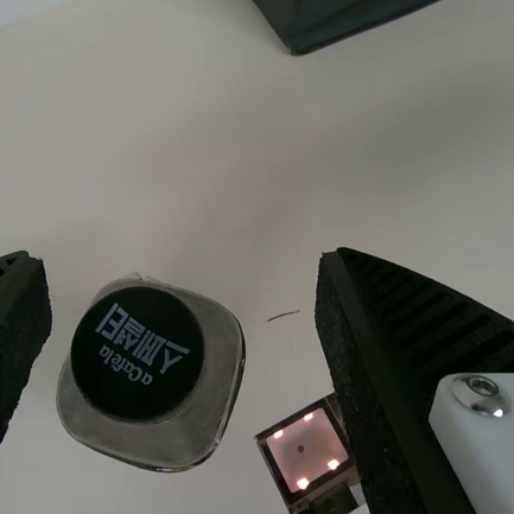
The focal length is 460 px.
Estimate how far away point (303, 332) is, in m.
0.298
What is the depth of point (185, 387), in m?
0.129
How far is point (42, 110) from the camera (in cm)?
35.6
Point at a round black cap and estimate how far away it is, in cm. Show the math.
Pixel: (138, 341)
Edges: (116, 417), (158, 290)
Span in the image = √((158 - 116)² + (417 - 290)²) = 134 px
Physical span ≈ 3.7 cm
Depth = focal length × physical span / span in the image = 460 × 3.7 / 134 = 12.7 cm
